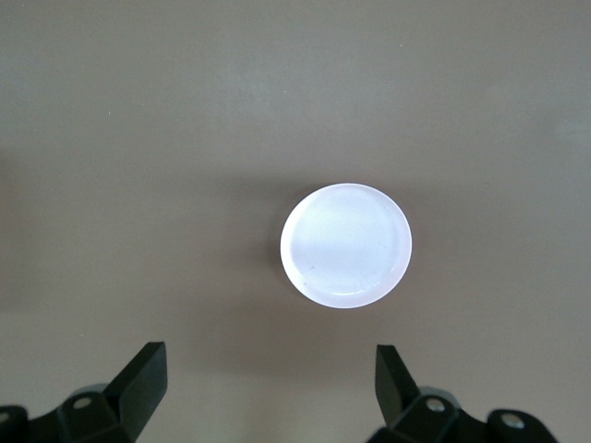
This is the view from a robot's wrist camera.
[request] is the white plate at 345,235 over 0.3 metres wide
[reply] no
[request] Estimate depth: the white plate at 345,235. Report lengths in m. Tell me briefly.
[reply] The range from the camera to the white plate at 345,235 is 0.518 metres.
